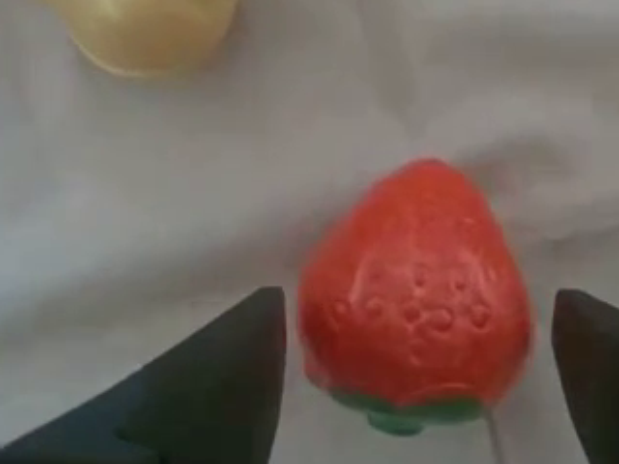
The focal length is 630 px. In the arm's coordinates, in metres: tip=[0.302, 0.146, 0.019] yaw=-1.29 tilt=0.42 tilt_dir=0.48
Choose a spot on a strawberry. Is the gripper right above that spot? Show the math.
Strawberry: pixel (416, 300)
Where the gripper would land: (432, 323)
Offset right in the picture: about -0.002 m
Offset up in the picture: about 0.004 m
Picture right, in the arm's axes = (cos(yaw), sin(yaw)) = (cos(-1.29), sin(-1.29)) = (0.277, -0.961)
Picture up, in the arm's axes = (-sin(yaw), cos(yaw)) = (0.961, 0.277)
Move = offset right * picture right + offset up * picture up = -0.002 * (0.277, -0.961) + 0.004 * (0.961, 0.277) = (0.003, 0.003) m
Target = tip + move = (0.302, 0.146) + (0.003, 0.003) = (0.305, 0.149) m
Distance to move = sqrt(0.003^2 + 0.003^2) = 0.004 m
Lined up (within 0.02 m)? 0.004 < 0.02, so yes
